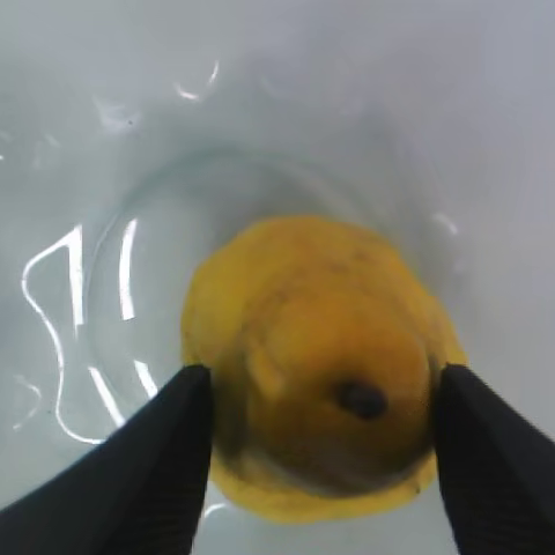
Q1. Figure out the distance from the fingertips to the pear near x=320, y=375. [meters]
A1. 0.02 m

